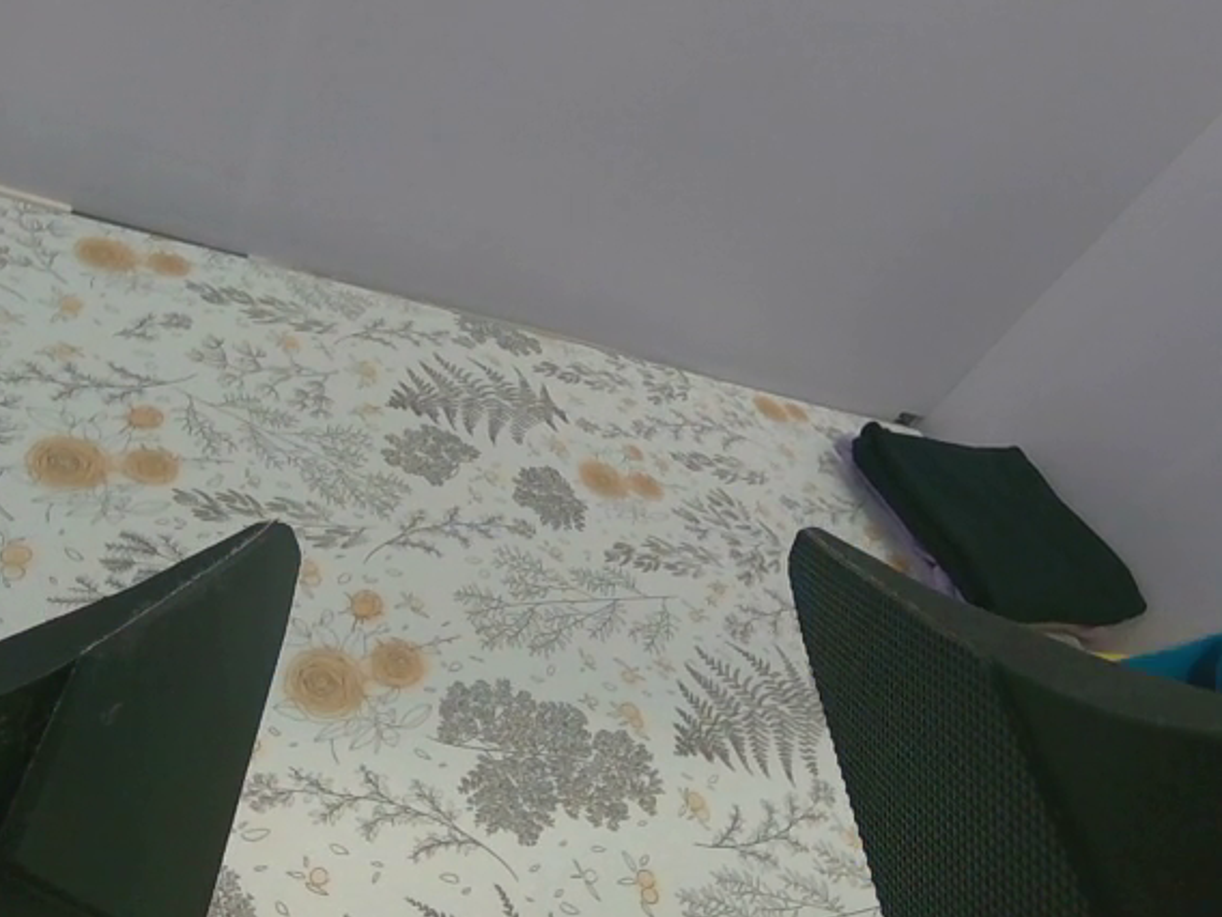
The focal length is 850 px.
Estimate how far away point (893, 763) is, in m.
0.10
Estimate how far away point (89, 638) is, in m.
0.09
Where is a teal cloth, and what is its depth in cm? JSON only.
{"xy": [1022, 558], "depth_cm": 73.6}
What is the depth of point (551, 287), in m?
0.78
